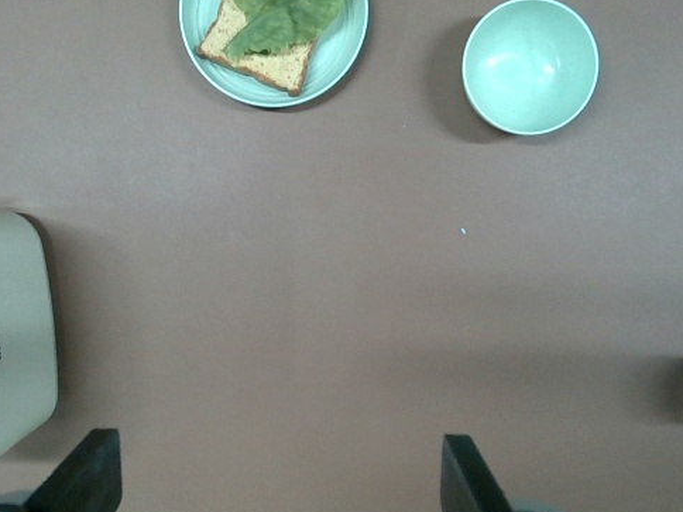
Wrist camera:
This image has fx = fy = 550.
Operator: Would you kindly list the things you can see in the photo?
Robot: Plate, bread, lettuce, bowl, pale rounded object, dark gripper fingers
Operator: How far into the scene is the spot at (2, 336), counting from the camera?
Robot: 50.3 cm
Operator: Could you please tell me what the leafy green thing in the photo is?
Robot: A lettuce leaf
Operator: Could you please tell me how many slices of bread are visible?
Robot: There is one slice of bread visible.
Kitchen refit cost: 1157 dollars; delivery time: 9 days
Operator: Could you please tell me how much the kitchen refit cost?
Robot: The kitchen refit cost 1157 dollars.
